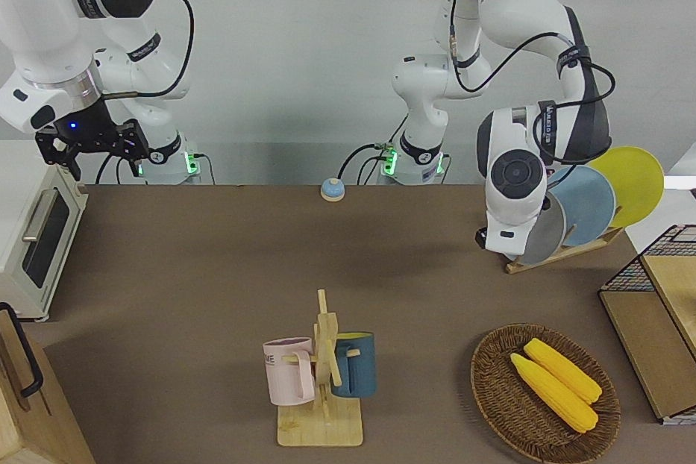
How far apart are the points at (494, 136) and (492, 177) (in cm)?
8.1
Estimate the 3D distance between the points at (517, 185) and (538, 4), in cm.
30.7
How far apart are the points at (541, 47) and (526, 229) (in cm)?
29.8
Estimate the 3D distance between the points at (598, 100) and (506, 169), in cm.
17.1
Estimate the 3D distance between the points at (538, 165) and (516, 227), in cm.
15.4
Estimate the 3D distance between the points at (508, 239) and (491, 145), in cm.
17.3
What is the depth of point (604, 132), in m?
0.668
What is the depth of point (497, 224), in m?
0.798
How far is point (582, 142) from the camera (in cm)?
67.2
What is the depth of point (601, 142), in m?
0.675
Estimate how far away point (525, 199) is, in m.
0.671
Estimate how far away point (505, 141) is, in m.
0.692
